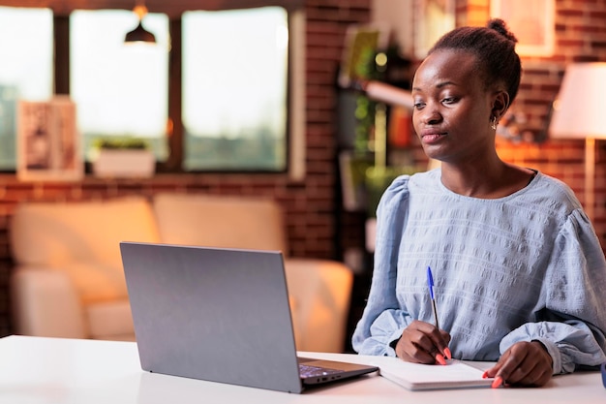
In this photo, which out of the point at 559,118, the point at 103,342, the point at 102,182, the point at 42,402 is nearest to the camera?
the point at 42,402

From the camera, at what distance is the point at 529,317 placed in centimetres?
177

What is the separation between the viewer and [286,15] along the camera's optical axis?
229 inches

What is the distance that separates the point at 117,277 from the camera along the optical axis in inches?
190

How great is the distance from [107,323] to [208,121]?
1624mm

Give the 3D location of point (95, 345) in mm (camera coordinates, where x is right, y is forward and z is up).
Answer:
(-399, 1881, -276)

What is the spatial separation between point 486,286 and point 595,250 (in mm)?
204

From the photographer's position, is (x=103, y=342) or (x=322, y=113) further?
(x=322, y=113)

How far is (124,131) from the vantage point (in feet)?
18.4

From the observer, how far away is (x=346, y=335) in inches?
197

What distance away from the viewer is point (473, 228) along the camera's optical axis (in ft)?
5.96

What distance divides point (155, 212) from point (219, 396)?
385 cm

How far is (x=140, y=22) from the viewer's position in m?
4.83

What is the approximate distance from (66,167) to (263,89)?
125 cm

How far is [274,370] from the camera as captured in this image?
4.83ft

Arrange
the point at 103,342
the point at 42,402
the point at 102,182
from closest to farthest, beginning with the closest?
the point at 42,402, the point at 103,342, the point at 102,182

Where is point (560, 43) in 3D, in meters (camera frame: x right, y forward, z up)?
(1.25, 4.73, 0.77)

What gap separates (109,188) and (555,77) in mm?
2468

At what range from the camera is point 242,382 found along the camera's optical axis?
1.53m

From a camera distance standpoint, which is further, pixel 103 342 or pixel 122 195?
pixel 122 195

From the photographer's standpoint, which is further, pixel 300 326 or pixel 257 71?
pixel 257 71

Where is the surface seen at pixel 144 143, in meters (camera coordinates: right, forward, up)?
(-0.89, 5.49, 0.33)

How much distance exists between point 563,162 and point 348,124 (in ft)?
4.72
